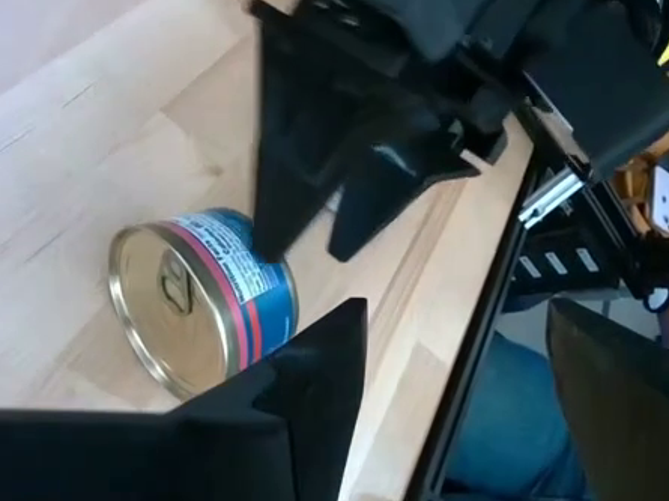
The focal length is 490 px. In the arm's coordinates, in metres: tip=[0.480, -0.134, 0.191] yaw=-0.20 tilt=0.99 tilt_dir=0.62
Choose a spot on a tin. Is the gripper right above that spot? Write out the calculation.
Tin: at (202, 297)
Spot straight below the gripper: (191, 354)
Gap right in the picture ~ -0.007 m (measured parallel to the ground, though from here the point appears right of the landing spot)
Gap up in the picture ~ 0.020 m
Picture right, in the arm's axes = (cos(yaw), sin(yaw)) = (cos(-0.20), sin(-0.20)) = (0.980, -0.199)
Picture up, in the arm's axes = (-sin(yaw), cos(yaw)) = (0.199, 0.980)
Move = gap right * picture right + gap up * picture up = -0.007 * (0.980, -0.199) + 0.020 * (0.199, 0.980) = (-0.003, 0.021) m
Target = tip + move = (0.480, -0.134) + (-0.003, 0.021) = (0.477, -0.113) m
Length of the move = sqrt((-0.003)**2 + 0.021**2) = 0.021 m
Lined up (within 0.02 m)? 0.021 >= 0.02, so no
